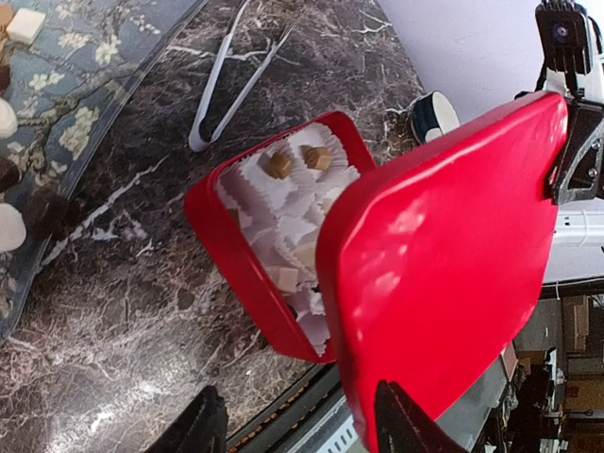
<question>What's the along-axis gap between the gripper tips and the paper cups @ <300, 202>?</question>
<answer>9.3in</answer>
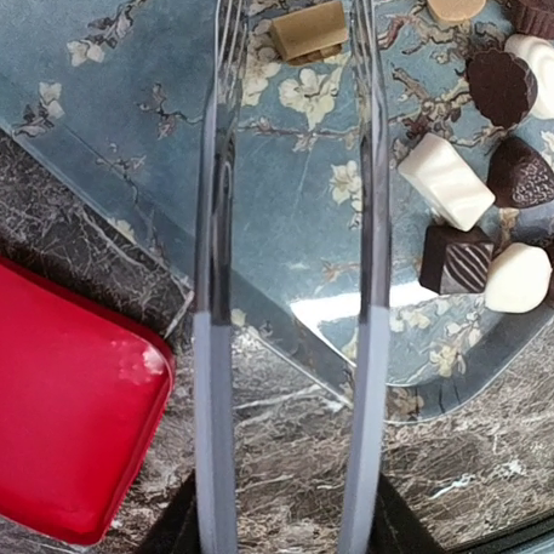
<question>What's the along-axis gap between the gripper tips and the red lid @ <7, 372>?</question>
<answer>2.9in</answer>
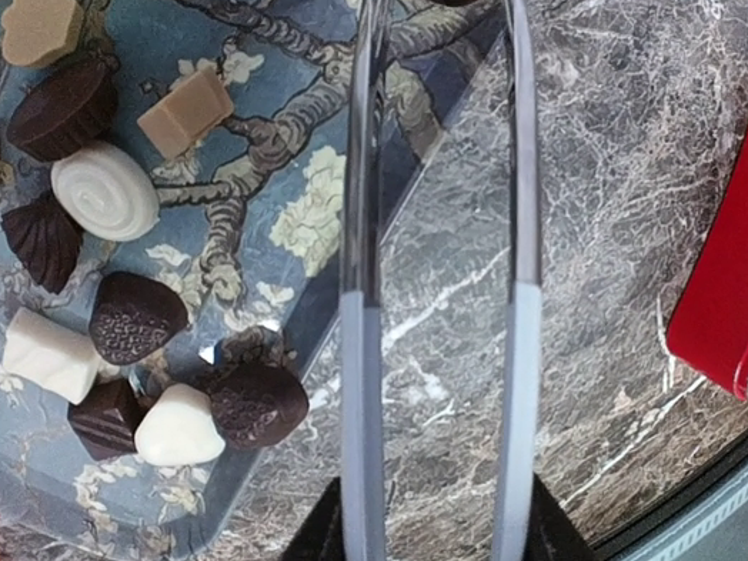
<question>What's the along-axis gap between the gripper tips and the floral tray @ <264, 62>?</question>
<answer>3.5in</answer>
